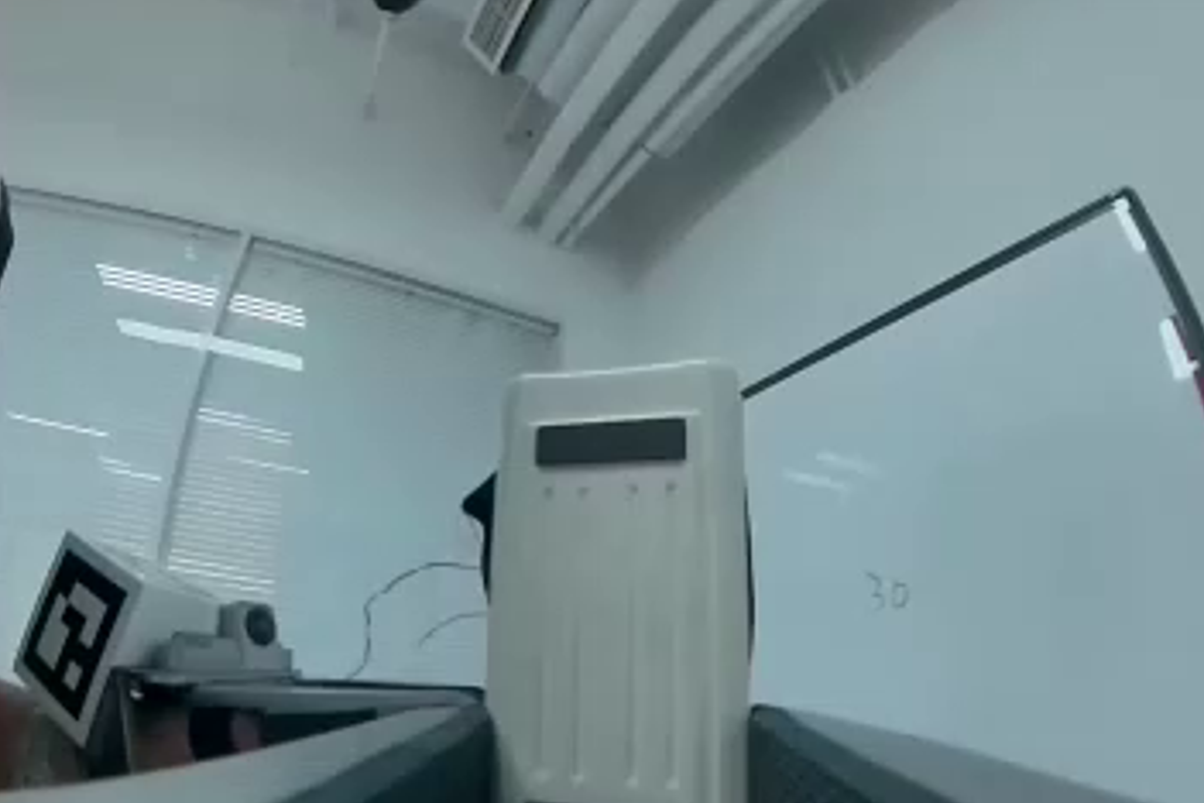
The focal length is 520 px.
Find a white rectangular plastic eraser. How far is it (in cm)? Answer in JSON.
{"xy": [622, 482], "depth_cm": 9.7}
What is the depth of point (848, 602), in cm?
72.9
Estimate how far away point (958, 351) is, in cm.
63.8
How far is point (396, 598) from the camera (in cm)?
146.4
